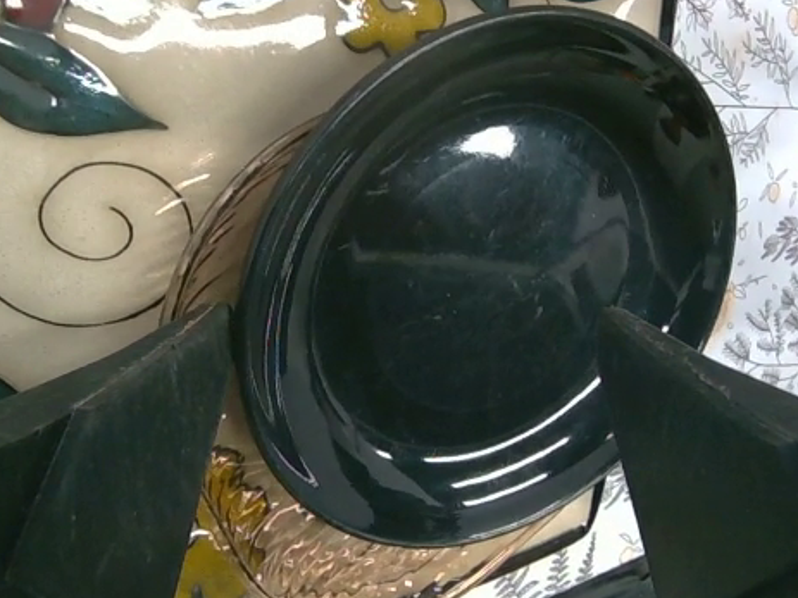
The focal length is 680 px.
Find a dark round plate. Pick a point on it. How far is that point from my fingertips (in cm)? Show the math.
Where the fingertips would meet: at (412, 324), depth ≈ 14.9 cm
Dark round plate: at (526, 176), depth ≈ 18.5 cm
Forward = object depth − fingertip depth = 18.5 − 14.9 = 3.6 cm
Right of the fingertips ≈ 3.1 cm
Down from the fingertips ≈ -3.6 cm
Total distance = √(forward² + right² + down²) = √(3.6² + 3.1² + (-3.6)²) = 6.0 cm
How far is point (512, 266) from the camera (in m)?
0.190
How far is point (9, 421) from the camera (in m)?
0.083
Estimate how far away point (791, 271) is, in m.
0.334
